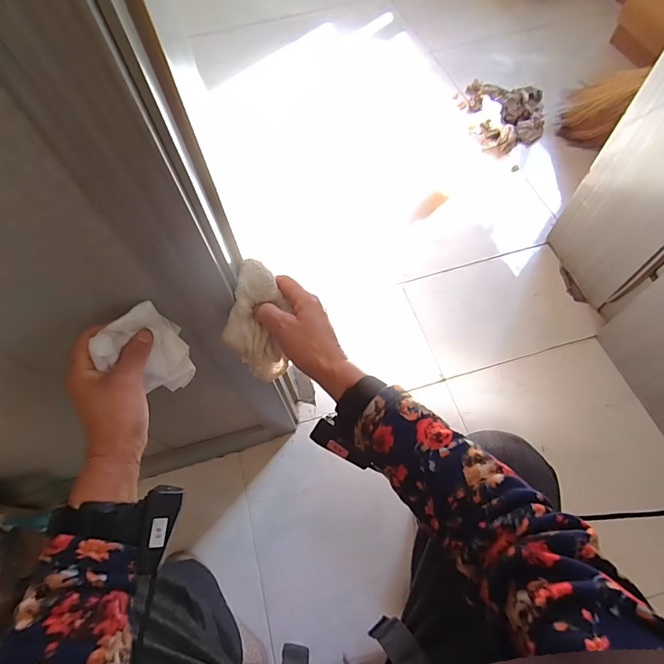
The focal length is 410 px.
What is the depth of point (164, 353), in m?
0.41
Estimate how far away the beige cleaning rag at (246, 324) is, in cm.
46.8
